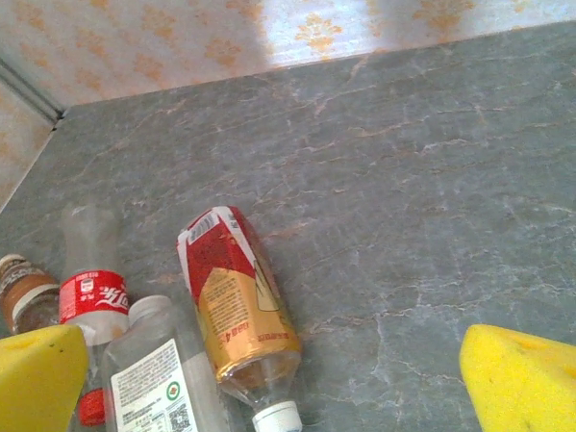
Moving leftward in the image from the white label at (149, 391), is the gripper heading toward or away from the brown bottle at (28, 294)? Toward
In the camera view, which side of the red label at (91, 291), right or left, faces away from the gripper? Left
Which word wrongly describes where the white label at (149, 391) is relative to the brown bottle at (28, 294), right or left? Left
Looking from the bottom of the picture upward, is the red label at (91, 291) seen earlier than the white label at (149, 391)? No
